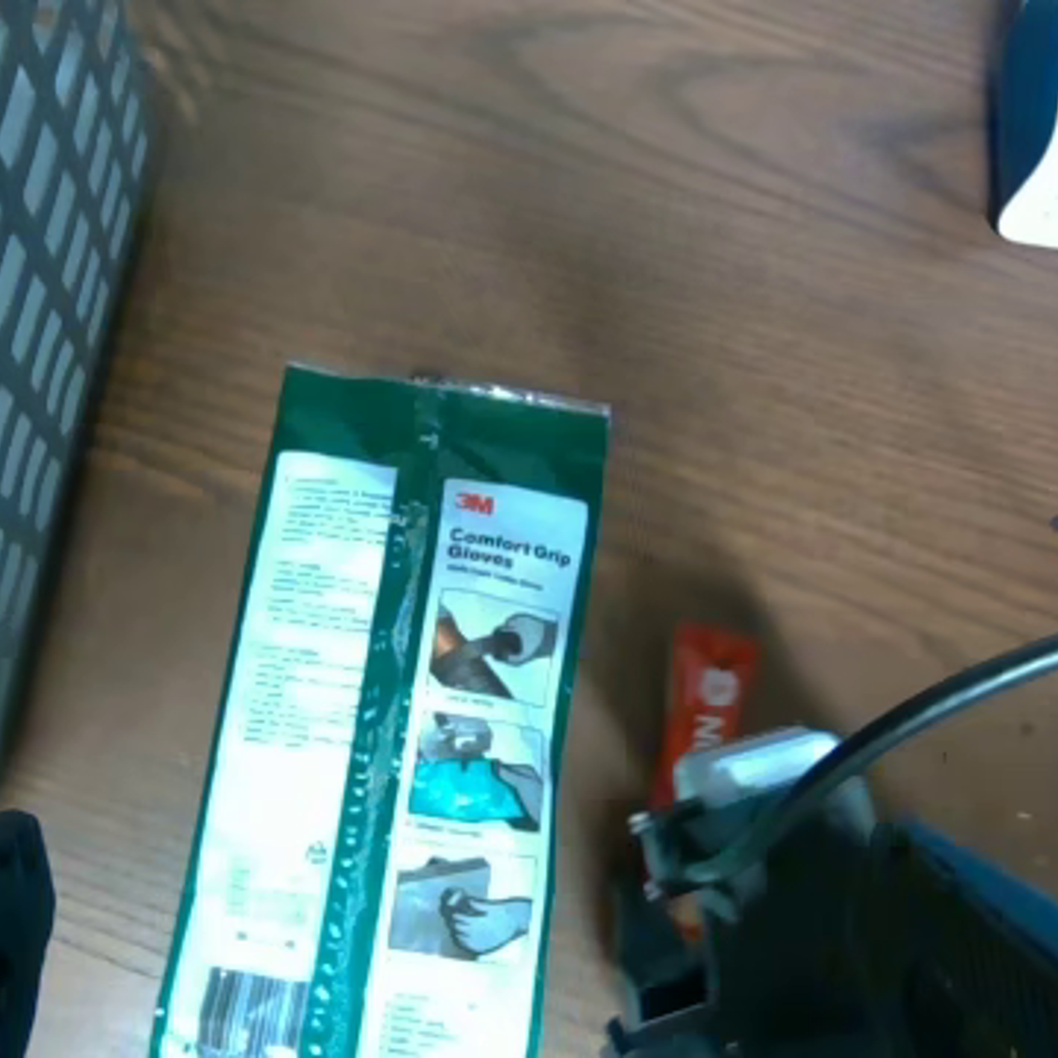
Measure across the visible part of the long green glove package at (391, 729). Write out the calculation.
Real size ≈ 13.1 cm
Opposite edges: (222, 710), (560, 749)
Size in the image = √((560 - 222)² + (749 - 710)²) = 340 px
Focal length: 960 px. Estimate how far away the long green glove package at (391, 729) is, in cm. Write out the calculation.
Depth = focal length · real size / size in the image = 960 · 13.1 / 340 = 37.0 cm
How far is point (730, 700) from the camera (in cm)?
37.0
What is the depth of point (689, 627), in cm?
39.0
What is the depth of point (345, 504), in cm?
38.3
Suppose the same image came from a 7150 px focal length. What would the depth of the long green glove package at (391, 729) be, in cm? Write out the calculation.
Depth = focal length · real size / size in the image = 7150 · 13.1 / 340 = 275.5 cm
